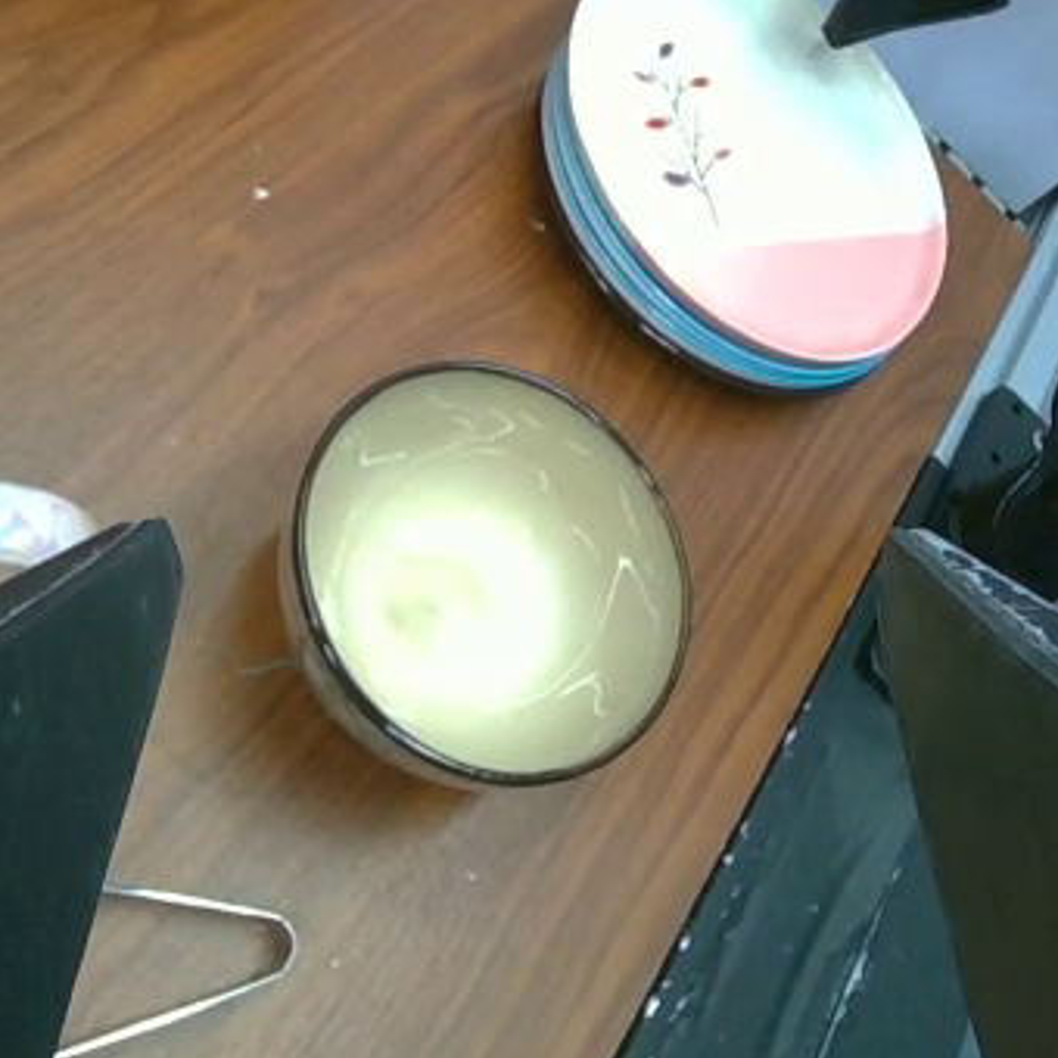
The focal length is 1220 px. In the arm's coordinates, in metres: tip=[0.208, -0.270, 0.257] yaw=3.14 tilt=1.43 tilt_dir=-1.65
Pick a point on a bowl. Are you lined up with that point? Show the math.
Bowl: at (483, 555)
Going straight down, the gripper lands at: (132, 876)
Gap right in the picture ~ 0.094 m
Gap up in the picture ~ 0.107 m
Picture right, in the arm's axes = (cos(yaw), sin(yaw)) = (cos(3.14), sin(3.14)) = (-1.000, 0.002)
Picture up, in the arm's axes = (-sin(yaw), cos(yaw)) = (-0.002, -1.000)
Move = gap right * picture right + gap up * picture up = 0.094 * (-1.000, 0.002) + 0.107 * (-0.002, -1.000) = (-0.094, -0.107) m
Goal = tip + move = (0.208, -0.270) + (-0.094, -0.107) = (0.114, -0.377) m
Length of the move = sqrt((-0.094)**2 + (-0.107)**2) = 0.142 m
Lined up (within 0.02 m)? 0.142 >= 0.02, so no
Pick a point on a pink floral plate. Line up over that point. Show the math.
Pink floral plate: at (760, 160)
Going straight down, the gripper lands at: (132, 876)
Gap right in the picture ~ 0.202 m
Gap up in the picture ~ 0.301 m
Picture right, in the arm's axes = (cos(yaw), sin(yaw)) = (cos(3.14), sin(3.14)) = (-1.000, 0.002)
Picture up, in the arm's axes = (-sin(yaw), cos(yaw)) = (-0.002, -1.000)
Move = gap right * picture right + gap up * picture up = 0.202 * (-1.000, 0.002) + 0.301 * (-0.002, -1.000) = (-0.203, -0.301) m
Goal = tip + move = (0.208, -0.270) + (-0.203, -0.301) = (0.005, -0.571) m
Length of the move = sqrt((-0.203)**2 + (-0.301)**2) = 0.363 m
Lined up to begin with (within 0.02 m)? 0.363 >= 0.02, so no
